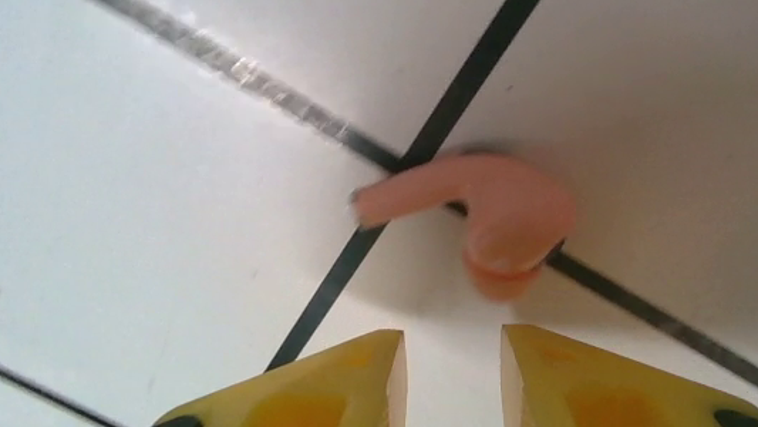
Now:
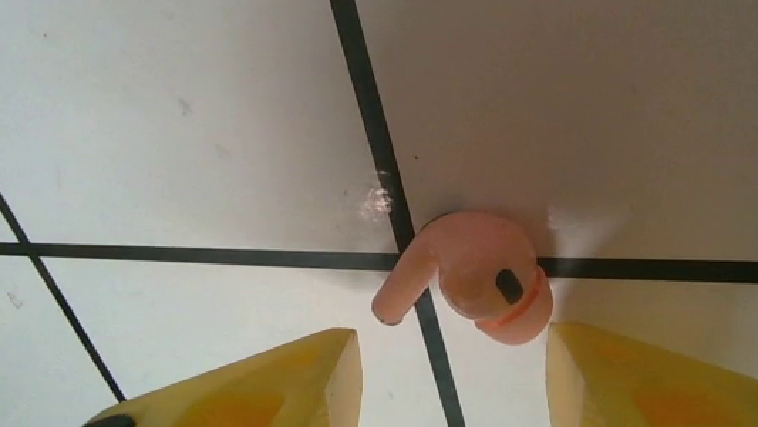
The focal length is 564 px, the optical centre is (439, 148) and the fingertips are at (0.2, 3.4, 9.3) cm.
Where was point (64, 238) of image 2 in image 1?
out of view
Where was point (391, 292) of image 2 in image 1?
[384, 198]
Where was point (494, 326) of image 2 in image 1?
[487, 278]
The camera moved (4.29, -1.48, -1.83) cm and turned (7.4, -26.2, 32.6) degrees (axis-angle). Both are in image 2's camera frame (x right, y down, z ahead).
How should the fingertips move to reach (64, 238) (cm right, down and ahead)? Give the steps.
Same point in image 1: out of view, so can't triangulate
Depth ≈ 12.7 cm
Right of the camera = (x - centre x) · depth / focal length = (64 - 439) · 12.7 / 564 = -8.4 cm
Down from the camera = (y - centre y) · depth / focal length = (238 - 148) · 12.7 / 564 = 2.0 cm
From the fingertips = (right, down, depth) - fingertips = (-8.4, 2.0, 12.7) - (0.2, 3.4, 9.3) = (-8.6, -1.4, 3.4) cm
Between the fingers? no
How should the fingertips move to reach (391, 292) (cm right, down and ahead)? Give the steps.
Same point in image 1: (384, 198)
Lens distortion: small
Without the rotation = (384, 198) rotated by (-7.4, 26.2, -32.6) degrees = (701, 223)
Parallax in x = 701 - 391 = 310 px
Pixels from centre = 701 - 439 = 262 px
Depth = (focal length · move right - pixels from centre · move ahead) / parallax = (564 · 4.29 - 262 · (-1.83)) / 310 = (2419.56 - (-479.46)) / 310 = 2899.02 / 310 = 9.4 cm
Right of the camera = (x - centre x) · depth / focal length = (391 - 439) · 9.4 / 564 = -0.8 cm
Down from the camera = (y - centre y) · depth / focal length = (292 - 148) · 9.4 / 564 = 2.4 cm
From the fingertips = (right, down, depth) - fingertips = (-0.8, 2.4, 9.4) - (0.2, 3.4, 9.3) = (-1.0, -1.0, 0.1) cm
Between the fingers? maybe
